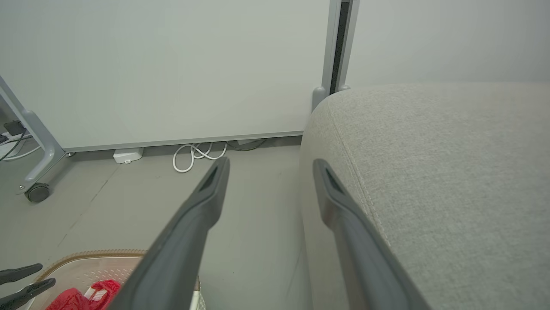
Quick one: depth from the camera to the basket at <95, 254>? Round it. The basket at <95, 254> sits about 35 centimeters away.
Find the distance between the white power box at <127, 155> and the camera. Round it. I'd say 78 centimeters.
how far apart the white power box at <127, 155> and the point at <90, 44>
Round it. Straight line: 39 centimeters.
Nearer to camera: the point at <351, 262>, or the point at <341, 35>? The point at <351, 262>, it seems.
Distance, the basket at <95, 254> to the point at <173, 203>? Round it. Around 28 centimeters.
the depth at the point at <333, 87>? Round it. Roughly 68 centimeters.
